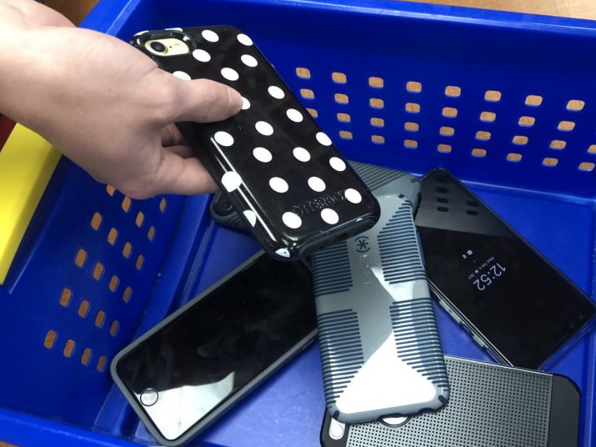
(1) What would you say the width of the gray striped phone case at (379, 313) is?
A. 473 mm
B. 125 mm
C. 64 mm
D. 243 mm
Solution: C
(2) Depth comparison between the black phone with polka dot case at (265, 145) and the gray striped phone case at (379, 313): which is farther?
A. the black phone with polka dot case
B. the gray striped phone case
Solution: B
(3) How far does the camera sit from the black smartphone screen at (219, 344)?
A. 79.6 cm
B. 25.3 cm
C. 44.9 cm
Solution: C
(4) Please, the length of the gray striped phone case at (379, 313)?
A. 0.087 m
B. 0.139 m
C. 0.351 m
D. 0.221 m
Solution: B
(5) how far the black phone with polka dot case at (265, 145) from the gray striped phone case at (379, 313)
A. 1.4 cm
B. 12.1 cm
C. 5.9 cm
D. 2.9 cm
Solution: B
